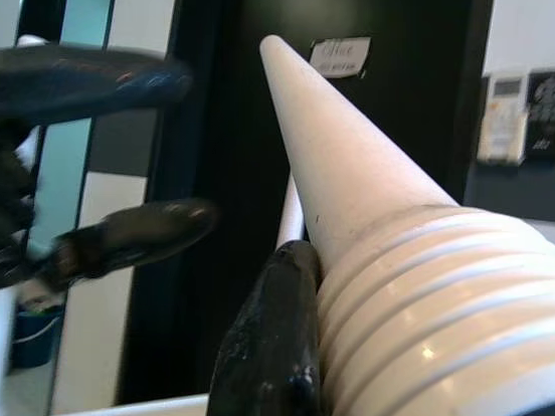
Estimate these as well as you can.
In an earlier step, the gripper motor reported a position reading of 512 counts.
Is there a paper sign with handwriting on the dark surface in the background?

Yes, a paper sign with handwriting is on the dark surface.

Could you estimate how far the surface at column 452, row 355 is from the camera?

About 61 millimetres.

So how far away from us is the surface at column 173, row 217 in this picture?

About 171 millimetres.

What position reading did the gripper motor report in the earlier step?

512 counts

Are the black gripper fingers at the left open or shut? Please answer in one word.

Open

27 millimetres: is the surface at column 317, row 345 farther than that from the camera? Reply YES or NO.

YES.

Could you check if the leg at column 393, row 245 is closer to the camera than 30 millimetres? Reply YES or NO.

NO.

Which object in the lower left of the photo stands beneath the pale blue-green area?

A dark blue bucket-like container

